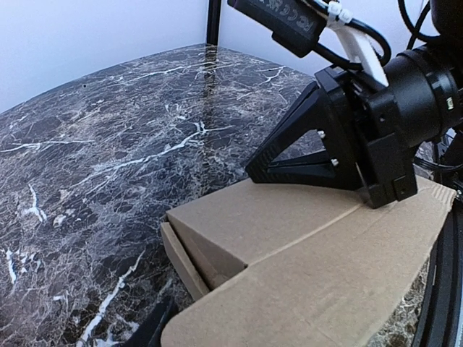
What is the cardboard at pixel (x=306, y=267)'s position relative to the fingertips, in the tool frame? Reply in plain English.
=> To get to the cardboard at pixel (x=306, y=267): 0.03 metres right, 0.02 metres up and 0.01 metres forward.
